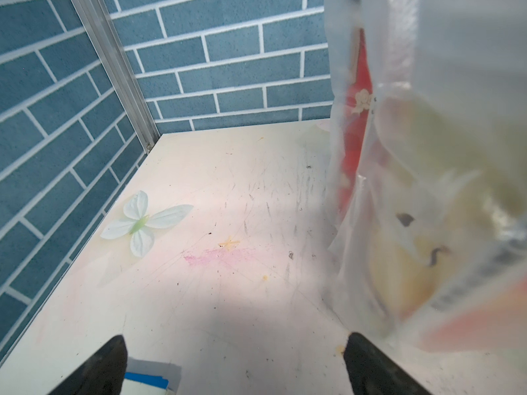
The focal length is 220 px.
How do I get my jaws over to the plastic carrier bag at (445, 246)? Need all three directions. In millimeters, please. 77 mm to the right, then 40 mm up, then 5 mm forward
